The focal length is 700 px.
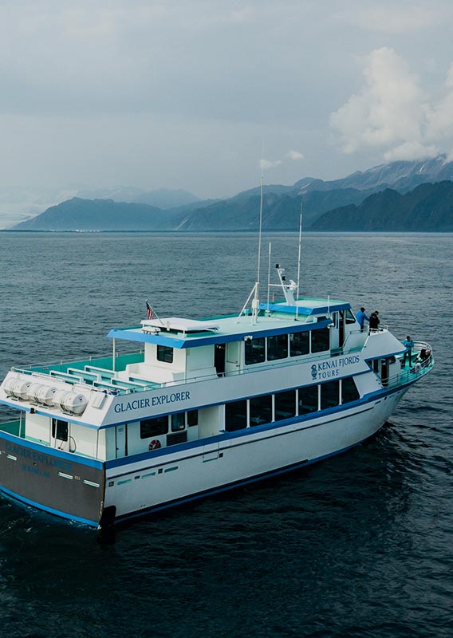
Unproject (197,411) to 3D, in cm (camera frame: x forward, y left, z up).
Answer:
(2270, 94, -298)

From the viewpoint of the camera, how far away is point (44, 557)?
1908 cm

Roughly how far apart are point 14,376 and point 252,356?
789 centimetres

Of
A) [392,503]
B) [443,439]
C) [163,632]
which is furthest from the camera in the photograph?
[443,439]

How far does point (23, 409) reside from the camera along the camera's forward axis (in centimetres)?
2136

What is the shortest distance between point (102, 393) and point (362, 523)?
8804 mm

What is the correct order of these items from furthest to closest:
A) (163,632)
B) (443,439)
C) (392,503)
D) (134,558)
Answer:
(443,439) > (392,503) > (134,558) > (163,632)

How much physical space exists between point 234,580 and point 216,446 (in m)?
4.94

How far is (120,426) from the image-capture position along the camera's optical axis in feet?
67.9

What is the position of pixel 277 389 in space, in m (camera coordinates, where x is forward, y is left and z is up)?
(24.09, -1.77, -2.42)

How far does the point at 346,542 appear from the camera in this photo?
66.4 ft

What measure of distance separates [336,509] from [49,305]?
1797 inches

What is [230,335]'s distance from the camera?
23.5m

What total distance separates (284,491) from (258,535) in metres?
3.09

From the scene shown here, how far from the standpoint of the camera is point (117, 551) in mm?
19375

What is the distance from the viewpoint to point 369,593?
1777 cm

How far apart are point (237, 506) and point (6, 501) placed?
731cm

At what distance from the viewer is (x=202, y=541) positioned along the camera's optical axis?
65.9 feet

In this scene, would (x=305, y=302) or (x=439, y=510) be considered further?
(x=305, y=302)

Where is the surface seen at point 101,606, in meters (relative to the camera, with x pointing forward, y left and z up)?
(17.02, 3.03, -6.97)

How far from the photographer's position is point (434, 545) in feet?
65.7

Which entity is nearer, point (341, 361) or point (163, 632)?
point (163, 632)
